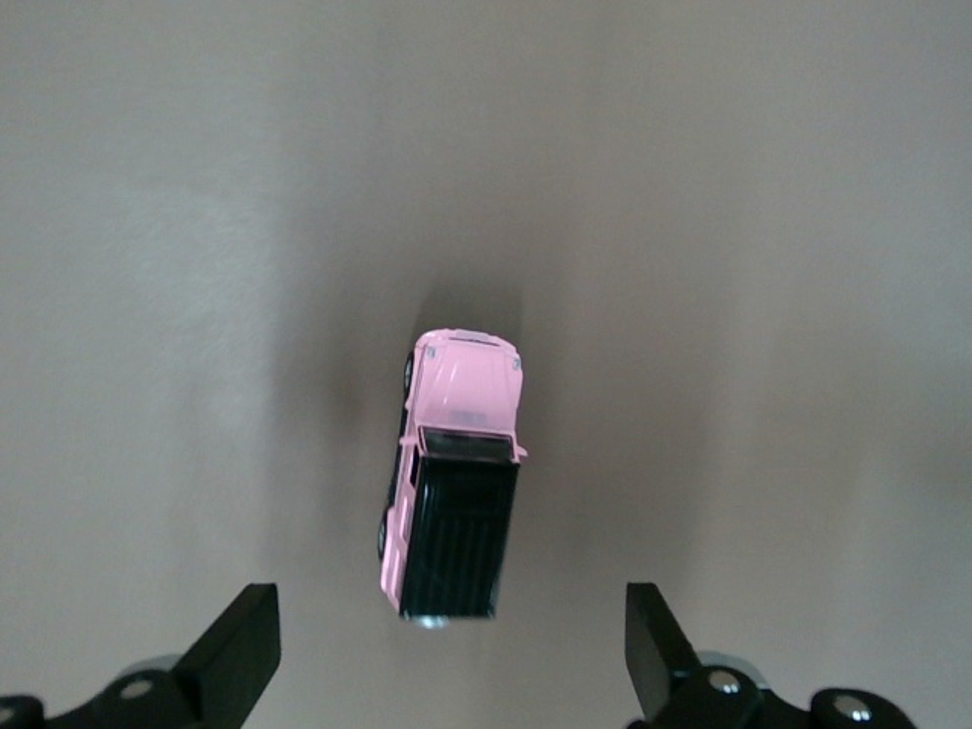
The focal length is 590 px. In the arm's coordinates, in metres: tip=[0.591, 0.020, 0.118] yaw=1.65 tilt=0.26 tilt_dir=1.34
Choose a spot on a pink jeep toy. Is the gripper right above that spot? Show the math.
Pink jeep toy: at (444, 527)
Going straight down, the gripper lands at: (417, 493)
Gap right in the picture ≈ 0.011 m
Gap up in the picture ≈ -0.016 m
Picture right, in the arm's axes = (cos(yaw), sin(yaw)) = (cos(1.65), sin(1.65)) = (-0.079, 0.997)
Picture up, in the arm's axes = (-sin(yaw), cos(yaw)) = (-0.997, -0.079)
Move = gap right * picture right + gap up * picture up = 0.011 * (-0.079, 0.997) + (-0.016) * (-0.997, -0.079) = (0.015, 0.012) m
Goal = tip + move = (0.591, 0.020) + (0.015, 0.012) = (0.606, 0.032) m
Distance to move = sqrt(0.015^2 + 0.012^2) = 0.019 m
Lined up (within 0.02 m)? 0.019 < 0.02, so yes
